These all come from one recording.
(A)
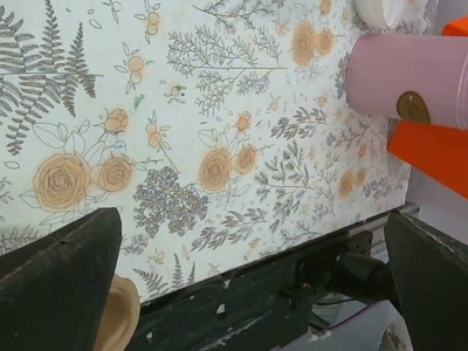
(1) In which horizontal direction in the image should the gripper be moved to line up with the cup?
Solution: Right
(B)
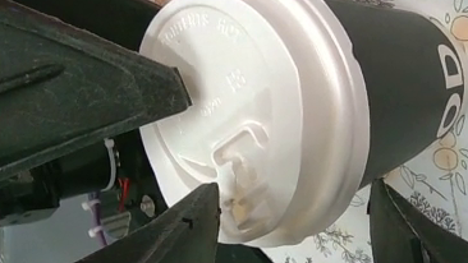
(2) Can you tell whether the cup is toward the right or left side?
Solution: Right
